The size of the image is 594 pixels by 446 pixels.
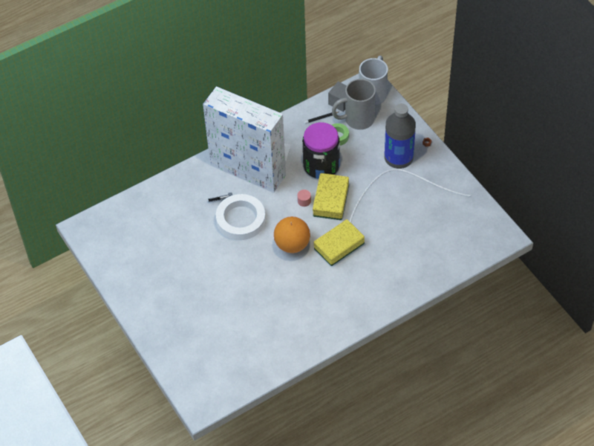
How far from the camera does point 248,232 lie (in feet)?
10.37

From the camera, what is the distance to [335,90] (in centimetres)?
337.0

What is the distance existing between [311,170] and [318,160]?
0.154 ft

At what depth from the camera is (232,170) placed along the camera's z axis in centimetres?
326.9

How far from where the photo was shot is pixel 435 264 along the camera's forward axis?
3127mm

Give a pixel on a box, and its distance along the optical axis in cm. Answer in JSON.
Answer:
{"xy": [245, 139], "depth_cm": 314.2}

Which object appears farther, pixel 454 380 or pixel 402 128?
pixel 454 380

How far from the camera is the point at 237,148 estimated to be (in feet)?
10.45

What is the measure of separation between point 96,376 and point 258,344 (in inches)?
31.78

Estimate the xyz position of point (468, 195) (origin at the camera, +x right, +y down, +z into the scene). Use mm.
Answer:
(393, -64, 3231)

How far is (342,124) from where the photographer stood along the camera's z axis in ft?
10.96

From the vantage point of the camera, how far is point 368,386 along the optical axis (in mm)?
3646

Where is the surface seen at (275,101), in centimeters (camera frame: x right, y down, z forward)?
(-5.9, -34.0, 395.7)

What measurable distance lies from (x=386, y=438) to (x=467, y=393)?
0.25 metres

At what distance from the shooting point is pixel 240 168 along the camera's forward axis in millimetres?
3244

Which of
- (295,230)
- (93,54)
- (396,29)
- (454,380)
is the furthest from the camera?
(396,29)

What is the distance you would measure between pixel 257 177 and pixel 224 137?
12.6cm

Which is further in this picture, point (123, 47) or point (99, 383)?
point (99, 383)
